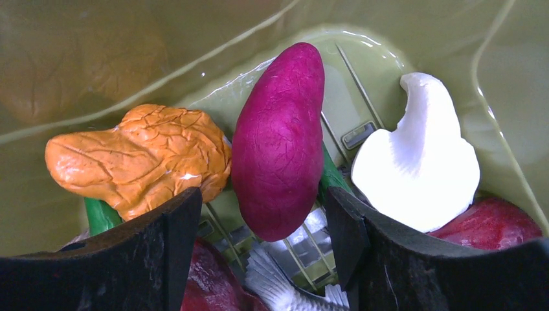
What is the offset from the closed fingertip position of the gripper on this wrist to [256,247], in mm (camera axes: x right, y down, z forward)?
(-6, 38, 26)

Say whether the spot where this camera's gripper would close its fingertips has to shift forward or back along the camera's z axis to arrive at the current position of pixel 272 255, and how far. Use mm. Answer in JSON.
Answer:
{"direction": "forward", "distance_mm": 39}

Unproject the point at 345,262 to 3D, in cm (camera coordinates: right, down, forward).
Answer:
(2.7, 4.1, 11.0)

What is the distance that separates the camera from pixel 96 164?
119mm

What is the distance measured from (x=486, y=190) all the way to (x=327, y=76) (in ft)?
0.416

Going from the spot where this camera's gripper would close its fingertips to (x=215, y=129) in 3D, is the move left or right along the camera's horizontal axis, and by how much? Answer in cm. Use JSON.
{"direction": "left", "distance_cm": 2.8}

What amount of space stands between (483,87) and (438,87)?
22 millimetres

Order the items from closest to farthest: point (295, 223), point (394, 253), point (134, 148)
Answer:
1. point (394, 253)
2. point (134, 148)
3. point (295, 223)

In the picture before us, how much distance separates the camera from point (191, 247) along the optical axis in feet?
0.421

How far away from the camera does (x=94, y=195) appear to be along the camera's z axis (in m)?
0.123

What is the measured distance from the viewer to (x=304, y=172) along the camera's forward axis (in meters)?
0.138

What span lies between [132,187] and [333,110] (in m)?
0.130

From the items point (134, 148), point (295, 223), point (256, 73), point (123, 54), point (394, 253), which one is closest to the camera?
point (394, 253)

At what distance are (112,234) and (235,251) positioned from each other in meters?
0.112

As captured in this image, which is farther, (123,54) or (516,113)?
(516,113)

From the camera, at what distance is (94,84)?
0.355 feet

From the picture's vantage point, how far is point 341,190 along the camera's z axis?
0.436 feet

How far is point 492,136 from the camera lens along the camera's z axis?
0.531ft

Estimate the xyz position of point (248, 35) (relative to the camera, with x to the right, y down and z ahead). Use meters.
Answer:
(-0.015, -0.063, 0.144)

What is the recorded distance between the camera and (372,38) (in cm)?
18.6

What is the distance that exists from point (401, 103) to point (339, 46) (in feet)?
0.189

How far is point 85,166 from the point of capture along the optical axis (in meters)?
0.117

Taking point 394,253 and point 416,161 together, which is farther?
point 416,161

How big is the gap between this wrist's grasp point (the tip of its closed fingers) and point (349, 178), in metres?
0.062

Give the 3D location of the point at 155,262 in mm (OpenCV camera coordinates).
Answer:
(-39, 34, 90)

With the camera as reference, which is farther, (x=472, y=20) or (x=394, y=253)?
(x=472, y=20)

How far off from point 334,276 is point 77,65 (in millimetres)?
183
